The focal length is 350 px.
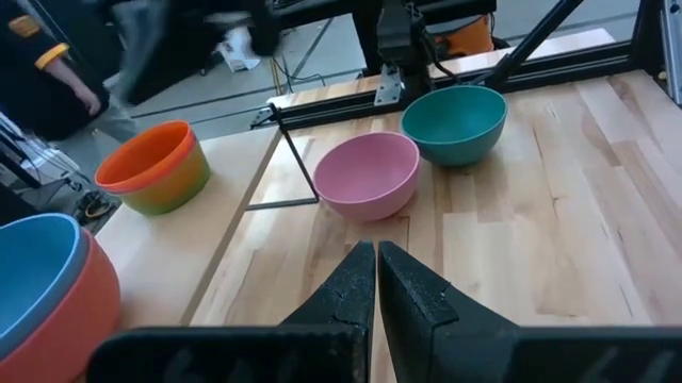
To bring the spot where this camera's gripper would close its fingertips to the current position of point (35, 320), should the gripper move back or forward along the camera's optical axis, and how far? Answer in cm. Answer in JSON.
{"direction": "forward", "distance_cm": 9.7}

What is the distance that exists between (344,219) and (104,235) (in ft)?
1.00

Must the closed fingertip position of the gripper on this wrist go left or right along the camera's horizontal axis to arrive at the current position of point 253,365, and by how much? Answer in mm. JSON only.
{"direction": "left", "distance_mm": 20}

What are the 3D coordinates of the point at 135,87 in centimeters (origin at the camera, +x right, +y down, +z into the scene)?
(-16.0, -8.3, 26.3)

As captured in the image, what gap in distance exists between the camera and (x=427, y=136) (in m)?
0.56

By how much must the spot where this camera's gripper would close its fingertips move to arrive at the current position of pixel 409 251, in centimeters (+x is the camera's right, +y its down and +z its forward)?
(7.3, 5.3, 32.8)

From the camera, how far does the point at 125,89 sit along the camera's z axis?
26.1cm

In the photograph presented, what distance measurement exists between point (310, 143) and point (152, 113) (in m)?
3.80

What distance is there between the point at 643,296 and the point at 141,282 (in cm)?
47.1

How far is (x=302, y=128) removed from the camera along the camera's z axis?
0.76 meters

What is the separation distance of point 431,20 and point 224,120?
2527mm

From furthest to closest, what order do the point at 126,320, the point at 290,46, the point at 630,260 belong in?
the point at 290,46 → the point at 630,260 → the point at 126,320

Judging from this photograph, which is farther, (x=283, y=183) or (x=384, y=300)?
(x=283, y=183)

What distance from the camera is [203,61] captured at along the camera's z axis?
11.10 inches

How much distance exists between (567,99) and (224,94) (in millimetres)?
3495

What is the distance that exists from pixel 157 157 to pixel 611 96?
672 mm

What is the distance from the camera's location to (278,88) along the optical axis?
3039 millimetres

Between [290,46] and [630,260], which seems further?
[290,46]

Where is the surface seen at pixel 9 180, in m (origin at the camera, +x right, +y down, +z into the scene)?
(-2.924, -0.129, 2.983)

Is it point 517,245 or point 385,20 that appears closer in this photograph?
point 517,245

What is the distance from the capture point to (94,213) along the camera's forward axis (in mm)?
2553

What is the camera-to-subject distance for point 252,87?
11.234 feet

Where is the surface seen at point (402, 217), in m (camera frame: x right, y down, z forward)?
(0.081, 0.031, 0.481)

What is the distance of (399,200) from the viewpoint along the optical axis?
1.446 ft

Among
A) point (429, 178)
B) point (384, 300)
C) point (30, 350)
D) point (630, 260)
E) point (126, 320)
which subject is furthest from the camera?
point (429, 178)

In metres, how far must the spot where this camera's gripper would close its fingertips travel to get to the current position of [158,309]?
0.26

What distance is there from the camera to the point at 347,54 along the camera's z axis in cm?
317.0
